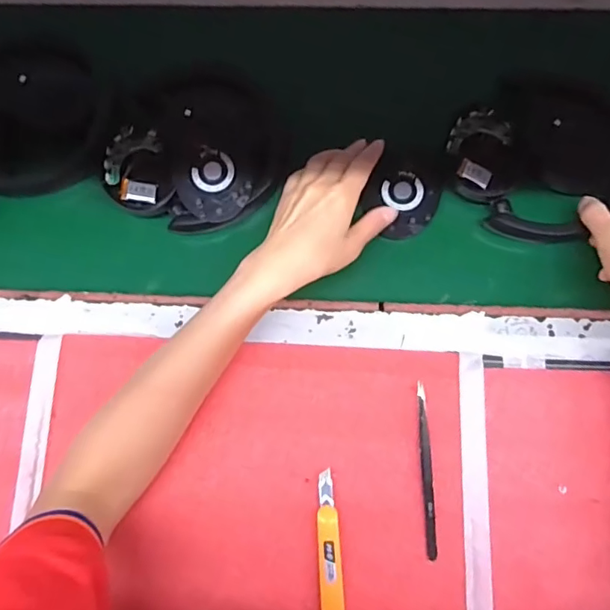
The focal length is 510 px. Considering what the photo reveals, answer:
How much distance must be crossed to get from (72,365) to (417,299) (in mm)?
306

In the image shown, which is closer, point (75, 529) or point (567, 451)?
point (75, 529)

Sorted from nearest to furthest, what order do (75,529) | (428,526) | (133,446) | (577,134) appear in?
(75,529) → (133,446) → (428,526) → (577,134)

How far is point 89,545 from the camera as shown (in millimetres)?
317

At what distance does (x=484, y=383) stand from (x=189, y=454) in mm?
251

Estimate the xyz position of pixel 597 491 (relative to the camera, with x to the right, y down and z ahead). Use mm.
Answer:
(230, 147, 399)

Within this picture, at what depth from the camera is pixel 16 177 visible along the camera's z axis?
47.9 cm

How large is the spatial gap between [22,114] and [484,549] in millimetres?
556

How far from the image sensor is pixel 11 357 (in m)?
0.44

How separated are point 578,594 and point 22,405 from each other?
1.525 ft

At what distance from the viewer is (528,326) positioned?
438mm

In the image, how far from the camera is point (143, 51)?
1.521 ft

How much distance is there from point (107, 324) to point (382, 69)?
0.35m

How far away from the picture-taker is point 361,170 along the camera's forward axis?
0.42 m

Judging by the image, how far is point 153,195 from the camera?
47.0 centimetres

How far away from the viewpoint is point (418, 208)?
460mm

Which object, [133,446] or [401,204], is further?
[401,204]

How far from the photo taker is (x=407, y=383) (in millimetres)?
424

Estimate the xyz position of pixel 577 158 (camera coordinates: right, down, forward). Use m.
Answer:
(0.239, -0.128, 0.444)

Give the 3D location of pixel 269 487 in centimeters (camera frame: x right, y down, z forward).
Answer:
(-2.9, 14.8, 41.3)

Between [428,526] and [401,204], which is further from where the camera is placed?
[401,204]

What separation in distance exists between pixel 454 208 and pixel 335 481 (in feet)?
0.85

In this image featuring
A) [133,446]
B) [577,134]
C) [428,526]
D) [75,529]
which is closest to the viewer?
[75,529]
